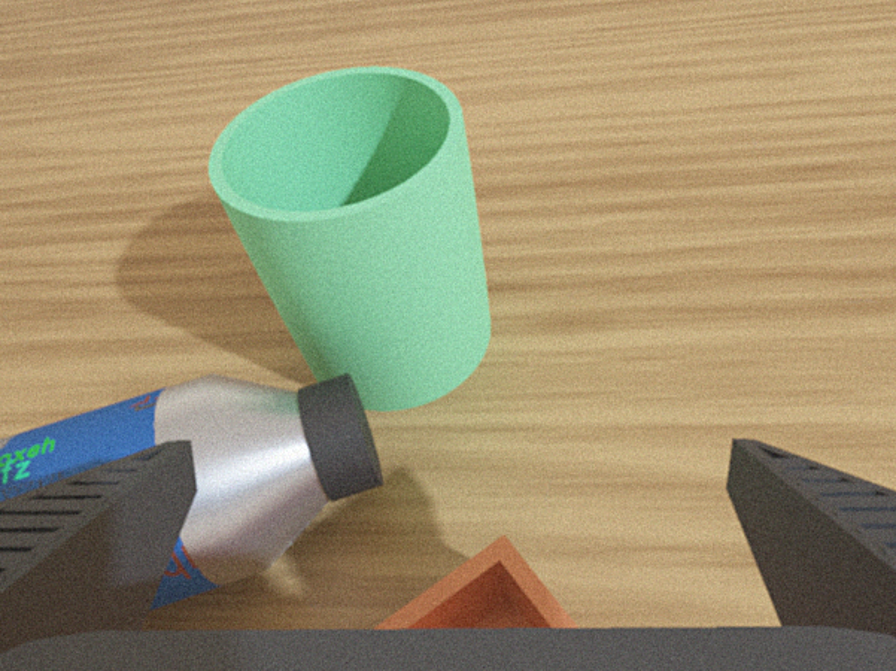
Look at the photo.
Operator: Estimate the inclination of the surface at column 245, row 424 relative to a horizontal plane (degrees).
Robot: 32°
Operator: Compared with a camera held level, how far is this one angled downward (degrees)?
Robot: 48°
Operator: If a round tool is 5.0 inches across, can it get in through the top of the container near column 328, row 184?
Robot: no
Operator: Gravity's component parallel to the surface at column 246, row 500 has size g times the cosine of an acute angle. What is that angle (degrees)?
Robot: 30°
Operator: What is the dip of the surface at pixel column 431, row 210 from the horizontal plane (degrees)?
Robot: 89°
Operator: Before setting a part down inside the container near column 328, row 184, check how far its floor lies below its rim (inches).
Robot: 2.8 inches
